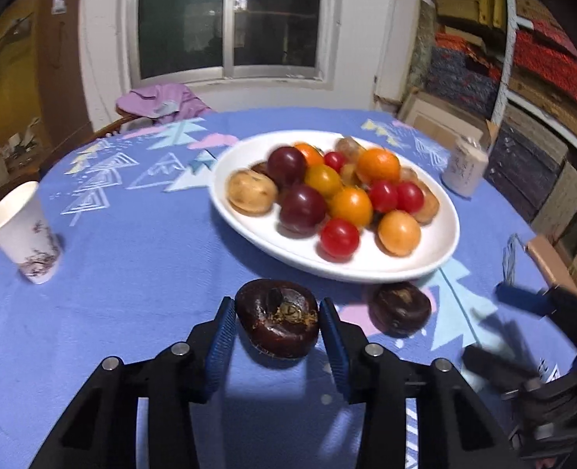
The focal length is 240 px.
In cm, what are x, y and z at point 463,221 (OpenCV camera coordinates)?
(23.7, -2.0, 26.2)

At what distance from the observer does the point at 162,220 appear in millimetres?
212

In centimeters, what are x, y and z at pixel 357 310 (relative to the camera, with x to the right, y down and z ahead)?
(5.0, 5.4, 16.0)

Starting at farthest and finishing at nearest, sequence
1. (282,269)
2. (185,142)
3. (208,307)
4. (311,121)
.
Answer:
1. (311,121)
2. (185,142)
3. (282,269)
4. (208,307)

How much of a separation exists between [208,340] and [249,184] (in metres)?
0.138

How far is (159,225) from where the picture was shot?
0.206 m

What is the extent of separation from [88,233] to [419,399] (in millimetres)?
298

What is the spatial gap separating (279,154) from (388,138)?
1.113 feet

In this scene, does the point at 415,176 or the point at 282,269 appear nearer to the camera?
the point at 282,269

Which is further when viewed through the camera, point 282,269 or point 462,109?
point 462,109

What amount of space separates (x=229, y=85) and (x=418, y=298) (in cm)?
131.3

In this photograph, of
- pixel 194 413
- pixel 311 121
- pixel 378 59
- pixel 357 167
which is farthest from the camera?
pixel 378 59

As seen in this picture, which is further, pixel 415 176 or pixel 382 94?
pixel 382 94

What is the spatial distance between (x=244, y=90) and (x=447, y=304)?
1313mm

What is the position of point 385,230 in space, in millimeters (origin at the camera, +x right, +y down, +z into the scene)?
(79, -4, 184)

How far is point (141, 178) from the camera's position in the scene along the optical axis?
26.8cm

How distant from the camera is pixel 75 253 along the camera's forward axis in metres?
0.170

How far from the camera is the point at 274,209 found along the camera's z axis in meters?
0.219

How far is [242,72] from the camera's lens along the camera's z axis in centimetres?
110.6

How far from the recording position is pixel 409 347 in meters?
0.140

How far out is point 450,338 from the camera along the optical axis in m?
0.143

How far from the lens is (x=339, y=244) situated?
0.165m

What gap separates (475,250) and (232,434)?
0.972ft
